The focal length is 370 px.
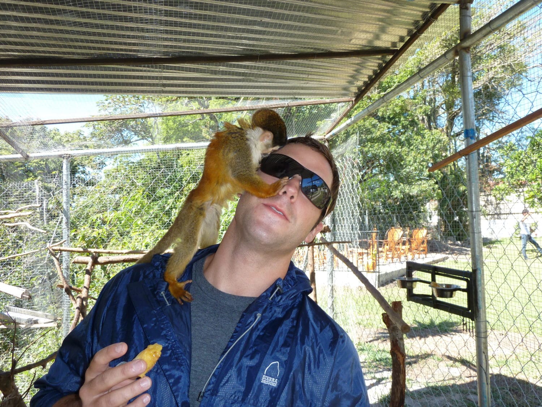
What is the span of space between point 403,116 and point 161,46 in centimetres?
496

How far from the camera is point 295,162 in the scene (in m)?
1.66

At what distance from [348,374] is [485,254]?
1566mm

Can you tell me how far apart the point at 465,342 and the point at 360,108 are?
7377 mm

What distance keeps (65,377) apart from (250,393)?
620 mm

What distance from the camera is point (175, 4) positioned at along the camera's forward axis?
225cm

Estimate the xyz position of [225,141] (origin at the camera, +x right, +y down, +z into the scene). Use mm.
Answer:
(-291, -395, 2373)

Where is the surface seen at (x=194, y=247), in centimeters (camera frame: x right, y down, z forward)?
(-42, 24, 206)

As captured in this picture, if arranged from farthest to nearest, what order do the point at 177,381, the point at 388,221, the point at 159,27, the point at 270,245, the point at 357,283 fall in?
the point at 357,283 > the point at 388,221 > the point at 159,27 > the point at 270,245 > the point at 177,381

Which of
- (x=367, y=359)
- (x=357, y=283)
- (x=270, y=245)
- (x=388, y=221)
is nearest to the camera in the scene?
(x=270, y=245)

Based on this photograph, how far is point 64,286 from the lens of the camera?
3.70 metres

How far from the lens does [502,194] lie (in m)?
1.99

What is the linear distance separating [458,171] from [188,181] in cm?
304

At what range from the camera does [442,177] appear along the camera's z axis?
9.34 ft

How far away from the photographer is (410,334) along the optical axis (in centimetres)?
436

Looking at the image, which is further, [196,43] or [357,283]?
[357,283]

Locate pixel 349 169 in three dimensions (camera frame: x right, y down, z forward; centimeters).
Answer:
(86, -38, 404)

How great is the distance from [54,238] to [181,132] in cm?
190

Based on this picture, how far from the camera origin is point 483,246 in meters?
2.31

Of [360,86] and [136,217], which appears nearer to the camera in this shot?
[360,86]

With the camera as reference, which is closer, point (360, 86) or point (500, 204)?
point (500, 204)

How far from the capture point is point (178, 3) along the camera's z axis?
88.3 inches

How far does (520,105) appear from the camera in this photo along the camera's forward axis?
189 centimetres
